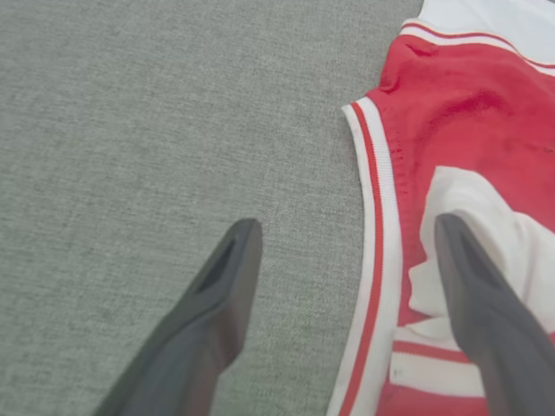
Question: Does the spot at pixel (140, 36) lie farther from the camera than the spot at pixel (161, 210)? Return a boolean.
Answer: true

Question: Does the spot at pixel (35, 291) lie farther from the camera than the spot at pixel (470, 18)? Return a boolean.
Answer: false

Question: Does the spot at pixel (414, 395) lie farther from the camera than the spot at pixel (167, 405)? Return a boolean.
Answer: true

Question: Looking at this photo, what's the depth of the spot at pixel (277, 181)?
Answer: around 0.187 meters

Question: What distance separates the spot at pixel (161, 210) from the spot at pixel (470, 18)?
Answer: around 0.212 meters

